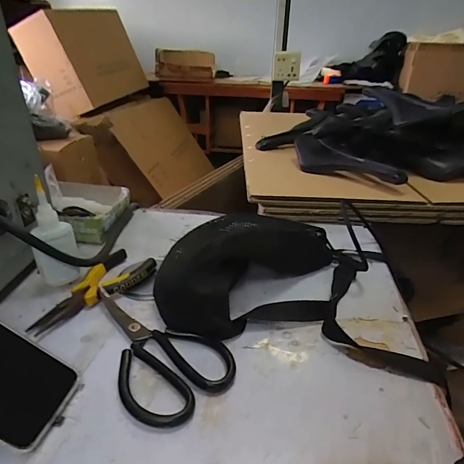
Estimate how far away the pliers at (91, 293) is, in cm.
42.9
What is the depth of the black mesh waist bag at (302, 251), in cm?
43.7
